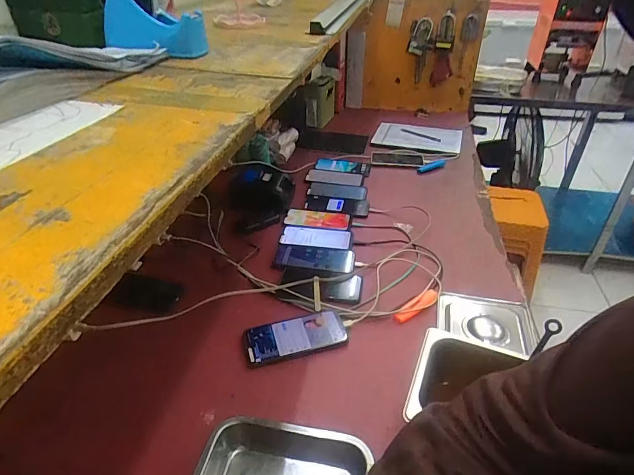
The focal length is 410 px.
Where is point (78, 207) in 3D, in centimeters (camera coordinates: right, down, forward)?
(-14.4, -1.8, 24.7)

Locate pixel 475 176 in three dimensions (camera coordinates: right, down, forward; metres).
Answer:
(0.516, -0.200, 1.333)

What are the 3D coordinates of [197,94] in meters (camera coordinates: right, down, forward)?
(-0.129, -0.154, 0.442)

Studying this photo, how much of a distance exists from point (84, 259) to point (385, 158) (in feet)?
3.885

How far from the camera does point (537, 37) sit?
5.698 feet

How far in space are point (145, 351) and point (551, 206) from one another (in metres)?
2.477

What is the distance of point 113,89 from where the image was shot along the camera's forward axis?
1.485 feet

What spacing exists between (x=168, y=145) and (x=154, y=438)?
451 millimetres

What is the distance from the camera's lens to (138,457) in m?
0.564

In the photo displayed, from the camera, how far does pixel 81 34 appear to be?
2.015ft

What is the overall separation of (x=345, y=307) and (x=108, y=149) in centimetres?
53.2

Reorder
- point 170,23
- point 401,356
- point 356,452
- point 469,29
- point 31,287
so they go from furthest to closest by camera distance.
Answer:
point 469,29, point 401,356, point 170,23, point 356,452, point 31,287

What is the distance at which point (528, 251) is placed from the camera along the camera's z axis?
1542mm

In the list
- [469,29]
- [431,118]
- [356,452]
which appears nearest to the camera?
[356,452]

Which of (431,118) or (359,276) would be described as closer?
(359,276)

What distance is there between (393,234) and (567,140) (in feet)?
6.326

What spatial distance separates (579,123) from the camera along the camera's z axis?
7.585 ft

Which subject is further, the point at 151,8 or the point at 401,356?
the point at 401,356

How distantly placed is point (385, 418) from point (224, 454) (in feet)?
0.752

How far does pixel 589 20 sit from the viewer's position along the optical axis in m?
1.807

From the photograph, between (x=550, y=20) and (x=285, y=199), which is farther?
(x=550, y=20)

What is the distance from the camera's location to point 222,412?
60.4 centimetres

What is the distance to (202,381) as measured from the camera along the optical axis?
628 mm
